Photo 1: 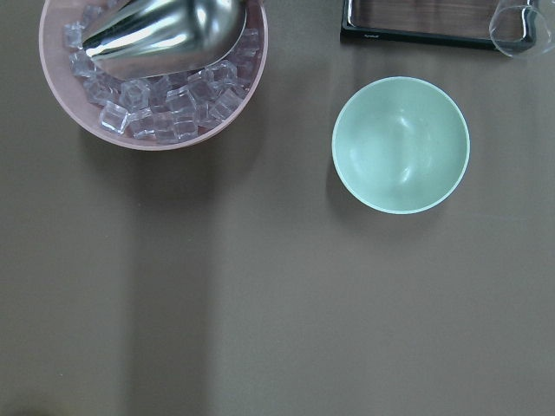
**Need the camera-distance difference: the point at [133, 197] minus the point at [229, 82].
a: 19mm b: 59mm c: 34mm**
b

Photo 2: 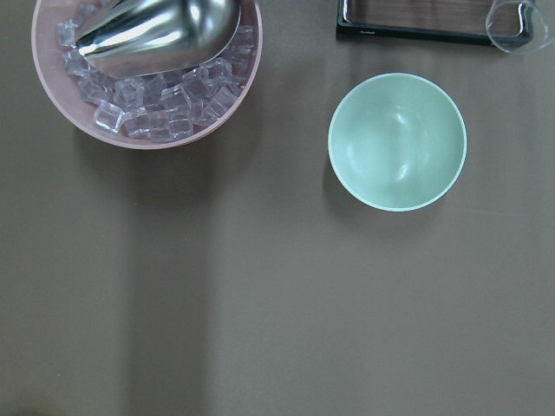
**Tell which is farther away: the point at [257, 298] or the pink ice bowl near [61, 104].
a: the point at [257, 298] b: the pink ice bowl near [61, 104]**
a

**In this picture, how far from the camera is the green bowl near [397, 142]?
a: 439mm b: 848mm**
a

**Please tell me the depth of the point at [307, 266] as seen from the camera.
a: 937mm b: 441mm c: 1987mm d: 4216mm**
b

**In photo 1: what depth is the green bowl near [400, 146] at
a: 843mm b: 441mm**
b

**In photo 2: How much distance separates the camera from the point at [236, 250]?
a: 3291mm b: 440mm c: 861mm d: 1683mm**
b

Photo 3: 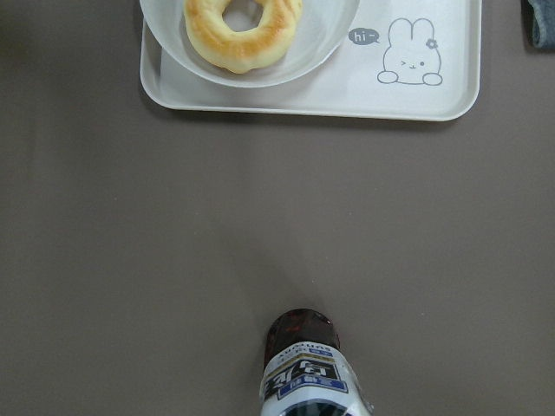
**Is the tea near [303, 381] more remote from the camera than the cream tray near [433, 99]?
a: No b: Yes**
a

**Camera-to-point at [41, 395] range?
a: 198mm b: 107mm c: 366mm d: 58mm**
c

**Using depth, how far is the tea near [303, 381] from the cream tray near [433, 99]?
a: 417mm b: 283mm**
b

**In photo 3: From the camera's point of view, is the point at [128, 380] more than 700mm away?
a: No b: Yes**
a

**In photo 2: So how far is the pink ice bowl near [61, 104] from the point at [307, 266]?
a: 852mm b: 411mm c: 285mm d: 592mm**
c

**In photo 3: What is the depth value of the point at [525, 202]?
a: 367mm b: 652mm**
a

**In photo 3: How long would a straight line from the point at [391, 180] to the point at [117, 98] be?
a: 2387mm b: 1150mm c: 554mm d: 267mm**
d

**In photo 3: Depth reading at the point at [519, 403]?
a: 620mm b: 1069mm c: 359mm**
c

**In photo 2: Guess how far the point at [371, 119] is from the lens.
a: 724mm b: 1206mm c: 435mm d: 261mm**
c

